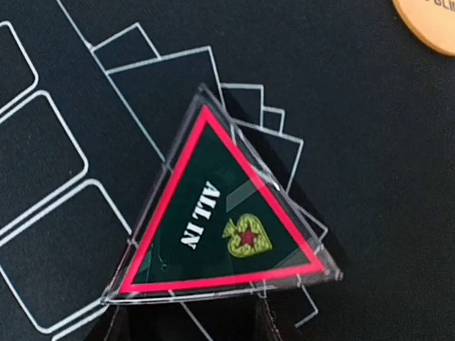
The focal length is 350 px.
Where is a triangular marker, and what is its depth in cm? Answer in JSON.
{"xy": [220, 231], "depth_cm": 9.5}
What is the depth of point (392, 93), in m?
0.11
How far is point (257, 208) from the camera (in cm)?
9.6
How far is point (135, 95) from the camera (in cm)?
10.7
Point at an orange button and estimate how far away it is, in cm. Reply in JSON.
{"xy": [431, 1], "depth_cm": 11.0}
